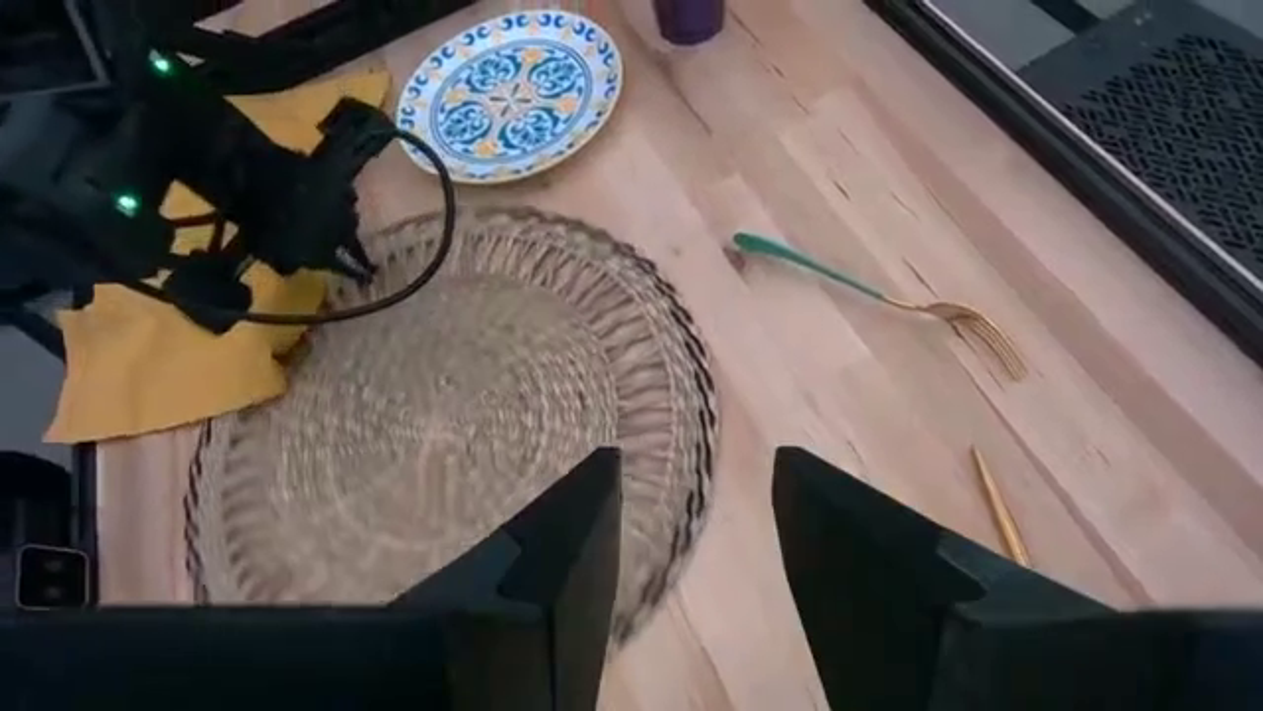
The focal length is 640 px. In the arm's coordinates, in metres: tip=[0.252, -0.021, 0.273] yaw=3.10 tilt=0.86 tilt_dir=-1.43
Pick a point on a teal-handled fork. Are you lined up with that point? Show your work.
Teal-handled fork: pixel (958, 315)
Going straight down, the gripper lands at: (756, 627)
Offset right in the image ~ 0.143 m
Offset up in the image ~ 0.185 m
Image right, in the arm's axes = (cos(yaw), sin(yaw)) = (cos(3.10), sin(3.10)) = (-0.999, 0.042)
Image up, in the arm's axes = (-sin(yaw), cos(yaw)) = (-0.042, -0.999)
Move = offset right * image right + offset up * image up = 0.143 * (-0.999, 0.042) + 0.185 * (-0.042, -0.999) = (-0.151, -0.179) m
Target = tip + move = (0.252, -0.021) + (-0.151, -0.179) = (0.101, -0.200) m
Distance to move = sqrt((-0.151)**2 + (-0.179)**2) = 0.234 m
Lined up (within 0.02 m)? 0.234 >= 0.02, so no
